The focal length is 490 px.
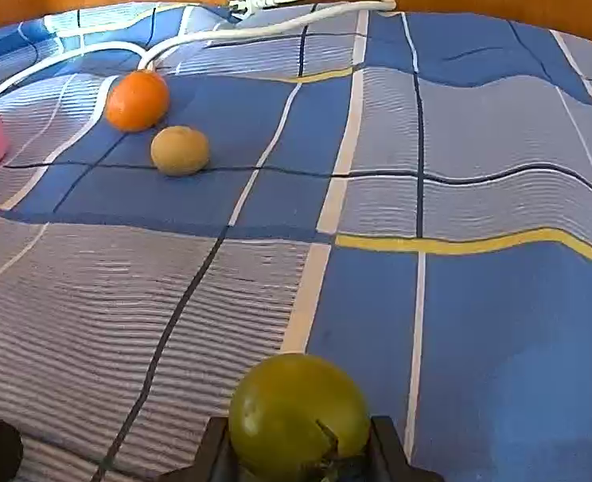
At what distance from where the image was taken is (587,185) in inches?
7.76

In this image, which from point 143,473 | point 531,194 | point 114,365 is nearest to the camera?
point 143,473

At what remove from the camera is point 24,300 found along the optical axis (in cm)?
17.8

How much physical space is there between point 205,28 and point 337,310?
33.9cm

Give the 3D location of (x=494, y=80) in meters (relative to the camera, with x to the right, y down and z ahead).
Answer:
(0.125, -0.105, 0.283)

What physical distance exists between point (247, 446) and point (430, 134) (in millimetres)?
195

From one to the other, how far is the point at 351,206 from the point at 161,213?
0.084 meters

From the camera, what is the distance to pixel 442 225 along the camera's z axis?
0.192m

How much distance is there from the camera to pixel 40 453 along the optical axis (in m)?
0.123

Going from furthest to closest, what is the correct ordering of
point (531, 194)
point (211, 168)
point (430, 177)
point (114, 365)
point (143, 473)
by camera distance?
point (211, 168), point (430, 177), point (531, 194), point (114, 365), point (143, 473)

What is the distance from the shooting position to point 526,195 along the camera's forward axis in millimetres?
197

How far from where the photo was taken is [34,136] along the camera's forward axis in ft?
0.991

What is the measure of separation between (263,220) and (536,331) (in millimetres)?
117

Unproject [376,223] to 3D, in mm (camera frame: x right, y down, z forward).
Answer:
(33, -7, 197)

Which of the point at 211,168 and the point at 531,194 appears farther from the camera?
the point at 211,168

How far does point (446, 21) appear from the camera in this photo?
0.366m

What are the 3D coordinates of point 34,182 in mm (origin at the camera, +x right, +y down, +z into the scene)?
(-149, -37, 252)

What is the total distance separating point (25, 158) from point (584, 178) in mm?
319

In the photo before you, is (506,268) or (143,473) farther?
(506,268)

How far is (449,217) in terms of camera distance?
7.67 inches

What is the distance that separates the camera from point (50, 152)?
0.278 meters

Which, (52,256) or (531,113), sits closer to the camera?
(52,256)

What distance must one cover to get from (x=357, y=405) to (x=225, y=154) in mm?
174
